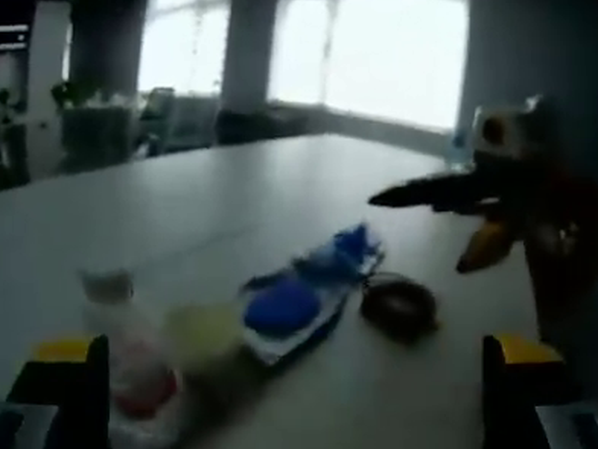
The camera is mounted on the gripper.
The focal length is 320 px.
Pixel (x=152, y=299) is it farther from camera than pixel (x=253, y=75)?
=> No
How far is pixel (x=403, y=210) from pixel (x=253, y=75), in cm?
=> 257.1
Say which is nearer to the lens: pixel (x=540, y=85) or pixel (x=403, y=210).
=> pixel (x=403, y=210)
